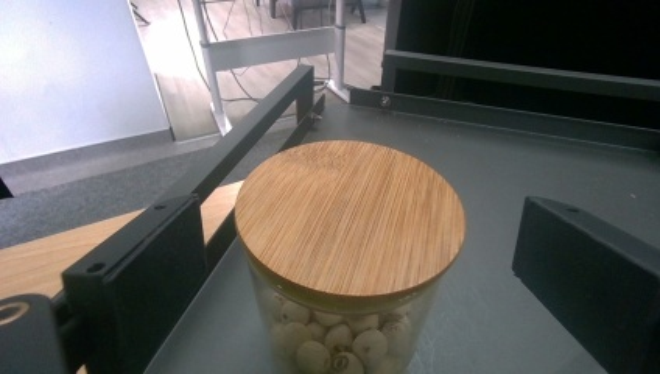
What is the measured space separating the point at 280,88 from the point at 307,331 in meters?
0.171

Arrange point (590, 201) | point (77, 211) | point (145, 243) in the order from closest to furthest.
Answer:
point (145, 243), point (590, 201), point (77, 211)

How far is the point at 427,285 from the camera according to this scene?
0.075 meters

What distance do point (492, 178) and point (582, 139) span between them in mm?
102

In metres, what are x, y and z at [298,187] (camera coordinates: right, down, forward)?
(-0.009, 0.000, 0.097)

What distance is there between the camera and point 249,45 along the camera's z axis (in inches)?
70.40

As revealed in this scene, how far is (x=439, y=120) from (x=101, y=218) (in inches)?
53.83

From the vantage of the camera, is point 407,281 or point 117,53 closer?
point 407,281

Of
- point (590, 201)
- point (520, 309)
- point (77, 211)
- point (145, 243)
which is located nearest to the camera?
point (145, 243)

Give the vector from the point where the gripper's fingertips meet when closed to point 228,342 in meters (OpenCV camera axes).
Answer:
(-0.053, 0.059, 0.031)

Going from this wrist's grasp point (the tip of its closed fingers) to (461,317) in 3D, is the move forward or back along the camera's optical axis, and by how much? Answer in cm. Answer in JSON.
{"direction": "forward", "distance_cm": 4.3}

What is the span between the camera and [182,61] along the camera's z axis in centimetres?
260.3

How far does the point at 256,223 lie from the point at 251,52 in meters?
1.923

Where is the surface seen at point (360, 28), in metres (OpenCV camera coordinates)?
(0.285, -1.488, 3.152)

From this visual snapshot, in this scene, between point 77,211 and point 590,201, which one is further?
point 77,211

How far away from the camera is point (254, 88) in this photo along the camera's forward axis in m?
2.166

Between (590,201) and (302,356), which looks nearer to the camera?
(302,356)

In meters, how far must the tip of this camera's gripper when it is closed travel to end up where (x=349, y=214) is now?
0.026

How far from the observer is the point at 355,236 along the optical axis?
82 mm

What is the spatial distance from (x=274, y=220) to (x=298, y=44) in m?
1.986

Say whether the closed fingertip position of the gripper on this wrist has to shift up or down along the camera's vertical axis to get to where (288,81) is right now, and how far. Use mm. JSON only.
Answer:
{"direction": "up", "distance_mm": 79}

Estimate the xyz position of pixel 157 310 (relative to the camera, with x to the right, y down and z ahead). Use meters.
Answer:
(-0.037, 0.027, 0.073)

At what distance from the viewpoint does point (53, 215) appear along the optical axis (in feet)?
4.189

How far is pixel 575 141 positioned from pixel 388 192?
0.257 meters

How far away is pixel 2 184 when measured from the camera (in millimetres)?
1350

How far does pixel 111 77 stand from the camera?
1535 millimetres

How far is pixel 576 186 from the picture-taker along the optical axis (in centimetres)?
22.9
